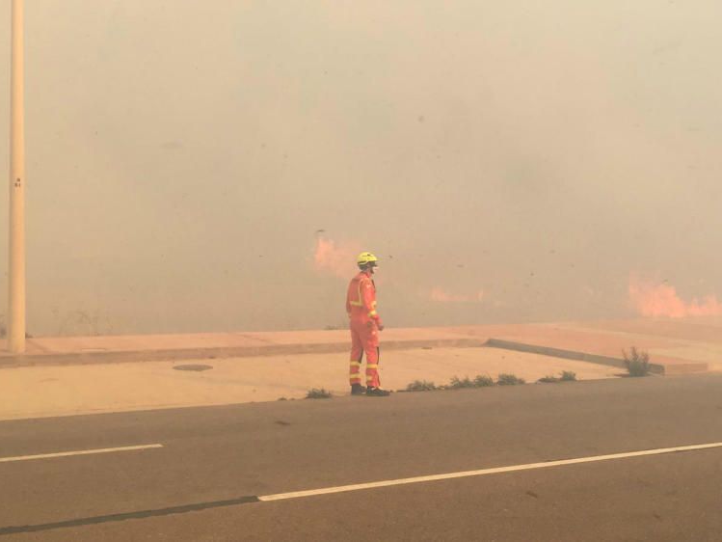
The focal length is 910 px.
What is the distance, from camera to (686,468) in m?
7.93

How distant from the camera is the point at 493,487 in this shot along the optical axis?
281 inches

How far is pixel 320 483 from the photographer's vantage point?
285 inches

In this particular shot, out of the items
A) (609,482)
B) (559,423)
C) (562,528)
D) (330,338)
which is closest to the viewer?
(562,528)

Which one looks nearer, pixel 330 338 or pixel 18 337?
pixel 18 337

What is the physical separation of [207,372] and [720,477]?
358 inches

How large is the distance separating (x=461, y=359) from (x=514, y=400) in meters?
5.52

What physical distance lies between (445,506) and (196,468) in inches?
92.6

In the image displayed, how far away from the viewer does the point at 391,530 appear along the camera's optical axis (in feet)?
19.5

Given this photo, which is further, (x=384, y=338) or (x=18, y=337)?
(x=384, y=338)

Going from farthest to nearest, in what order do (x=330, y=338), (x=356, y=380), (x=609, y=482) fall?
(x=330, y=338) > (x=356, y=380) > (x=609, y=482)

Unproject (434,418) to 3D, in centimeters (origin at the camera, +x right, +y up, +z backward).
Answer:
(85, -170, -1053)

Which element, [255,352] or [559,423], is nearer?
[559,423]

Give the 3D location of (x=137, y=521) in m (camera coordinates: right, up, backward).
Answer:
(-1.49, -1.67, -6.13)

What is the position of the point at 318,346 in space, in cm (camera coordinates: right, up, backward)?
(-83, -149, -1806)

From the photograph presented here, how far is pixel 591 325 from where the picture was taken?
24833mm

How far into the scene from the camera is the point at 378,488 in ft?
23.2

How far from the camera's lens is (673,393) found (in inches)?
508

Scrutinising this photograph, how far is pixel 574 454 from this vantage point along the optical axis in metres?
8.46

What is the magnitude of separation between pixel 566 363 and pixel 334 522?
11.8 meters

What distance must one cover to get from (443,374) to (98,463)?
8.06 m

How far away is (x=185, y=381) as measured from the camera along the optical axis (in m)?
13.8

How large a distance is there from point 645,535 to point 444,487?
1708 mm
